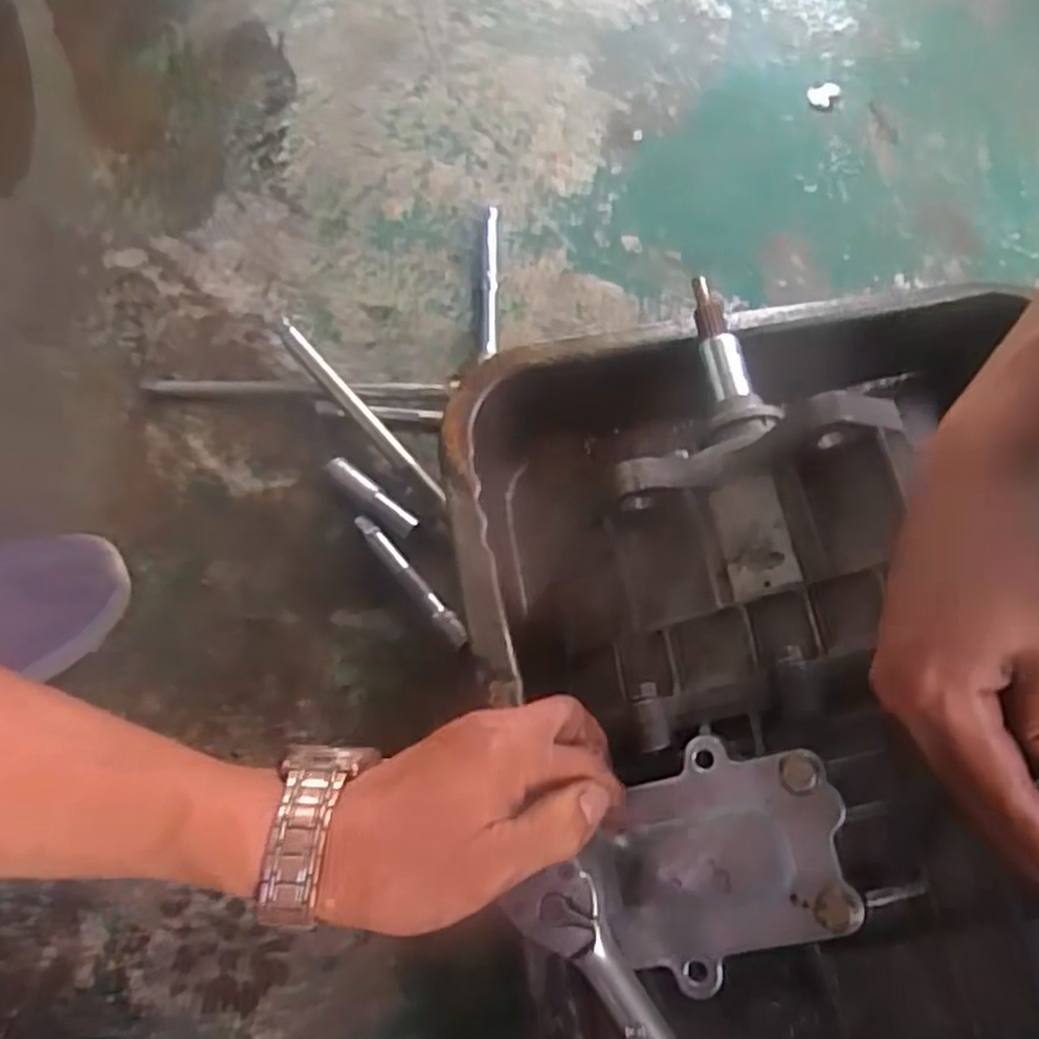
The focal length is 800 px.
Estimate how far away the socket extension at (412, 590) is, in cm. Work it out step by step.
Endpoints: (354, 519), (467, 646)
Real size ≈ 11.8 cm
Apparent size = √((467 - 354)² + (646 - 519)²) = 170 px
Distance = focal length · real size / apparent size = 800 · 11.8 / 170 = 55.5 cm
